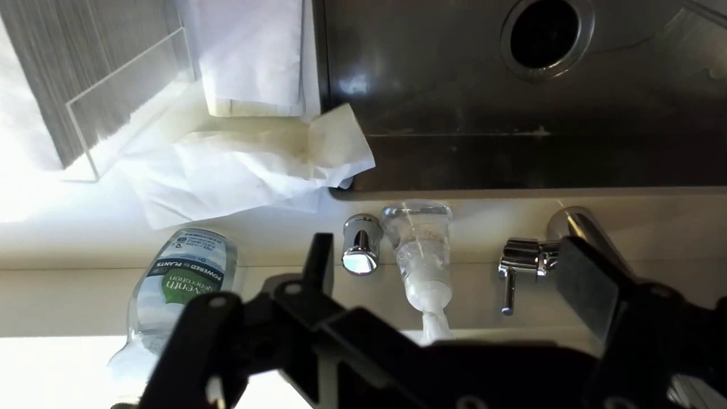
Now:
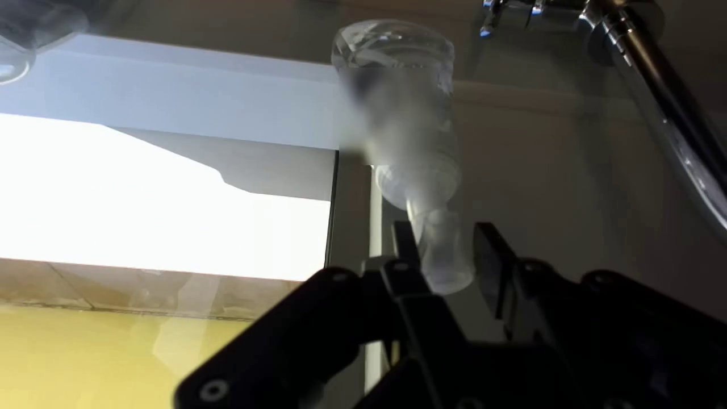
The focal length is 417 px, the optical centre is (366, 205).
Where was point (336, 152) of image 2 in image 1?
hidden
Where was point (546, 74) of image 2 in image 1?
[560, 310]
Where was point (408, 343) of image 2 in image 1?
on the gripper
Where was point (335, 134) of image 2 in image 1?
hidden
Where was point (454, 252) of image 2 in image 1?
moved
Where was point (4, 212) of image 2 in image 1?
out of view
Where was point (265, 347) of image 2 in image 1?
on the gripper
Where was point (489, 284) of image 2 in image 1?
on the gripper
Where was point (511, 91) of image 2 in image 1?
[535, 331]
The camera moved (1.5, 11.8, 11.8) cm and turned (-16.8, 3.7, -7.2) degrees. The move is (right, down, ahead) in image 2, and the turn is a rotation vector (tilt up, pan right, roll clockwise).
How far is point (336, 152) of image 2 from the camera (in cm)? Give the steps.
Same point in image 1: hidden, so can't triangulate
Depth by eye: about 43.8 cm
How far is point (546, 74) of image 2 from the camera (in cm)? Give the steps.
Same point in image 1: (560, 310)
Lens distortion: small
With the camera's turn undone = (560, 310) rotated by (16.8, -3.7, 7.2) degrees = (516, 205)
Disparity in y = 205 - 74 = 131 px
Pixels from centre = 205 - 205 = 0 px
Depth = (focal length * move down - pixels from centre * move ahead) / disparity = (417 * 11.8 - 0 * 11.8) / 131 = (4920.6 - 0) / 131 = 4920.6 / 131 = 37.6 cm
